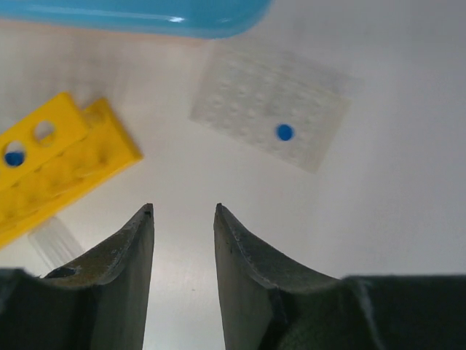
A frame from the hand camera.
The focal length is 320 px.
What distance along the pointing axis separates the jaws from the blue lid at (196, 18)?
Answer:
102 millimetres
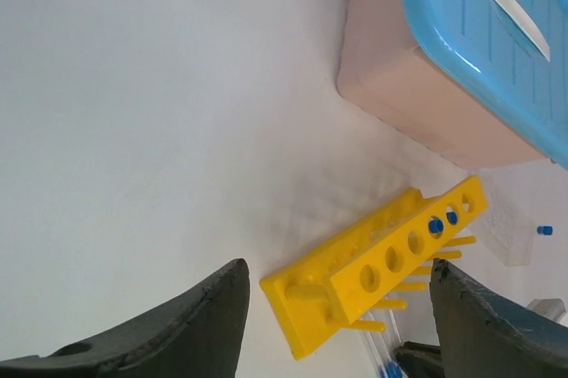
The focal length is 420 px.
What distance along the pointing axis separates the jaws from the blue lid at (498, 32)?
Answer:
302 millimetres
